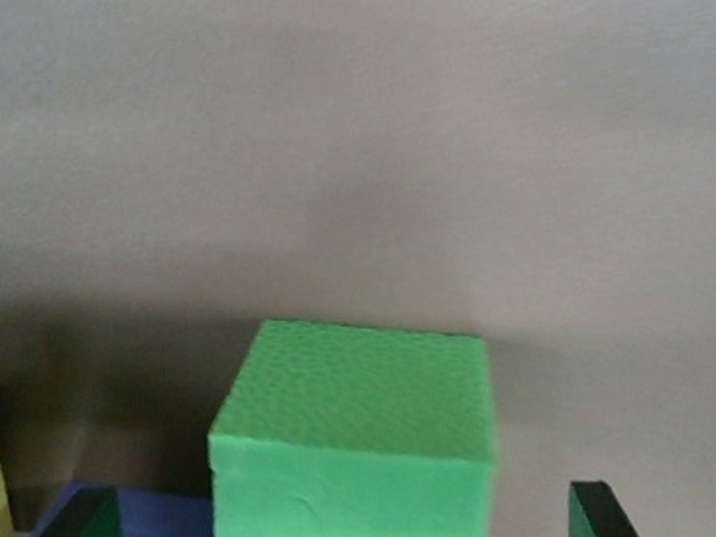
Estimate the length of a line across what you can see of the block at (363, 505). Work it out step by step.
Physical size ≈ 5.5 cm
Edge pixels: (214, 492), (488, 517)
Size in the image = √((488 - 214)² + (517 - 492)²) = 275 px
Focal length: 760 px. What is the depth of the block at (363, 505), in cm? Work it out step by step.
Distance from the camera = focal length × physical size / size in the image = 760 × 5.5 / 275 = 15.2 cm
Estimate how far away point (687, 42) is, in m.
0.183
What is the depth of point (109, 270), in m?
0.206
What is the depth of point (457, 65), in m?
0.187
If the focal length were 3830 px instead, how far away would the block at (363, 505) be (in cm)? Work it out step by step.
Distance from the camera = focal length × physical size / size in the image = 3830 × 5.5 / 275 = 76.6 cm
